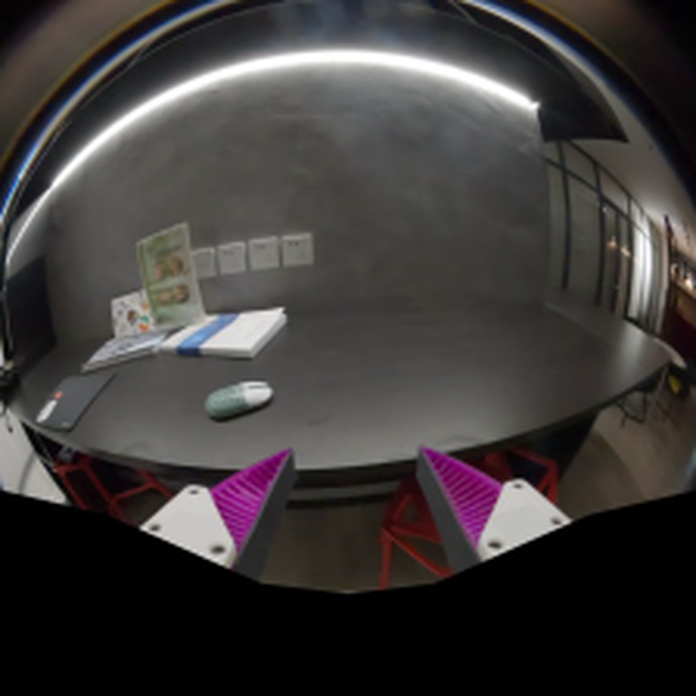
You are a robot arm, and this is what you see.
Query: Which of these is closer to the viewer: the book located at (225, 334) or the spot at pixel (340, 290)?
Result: The book located at (225, 334), I think.
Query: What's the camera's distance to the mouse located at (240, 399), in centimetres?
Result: 37.9 cm or so.
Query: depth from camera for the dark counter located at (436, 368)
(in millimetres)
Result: About 496 mm from the camera.
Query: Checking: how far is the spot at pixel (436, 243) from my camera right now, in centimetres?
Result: Looks like 79.5 cm.
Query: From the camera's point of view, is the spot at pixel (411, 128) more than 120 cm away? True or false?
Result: false
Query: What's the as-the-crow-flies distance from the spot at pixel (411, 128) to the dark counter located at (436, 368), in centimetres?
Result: approx 74.0 cm
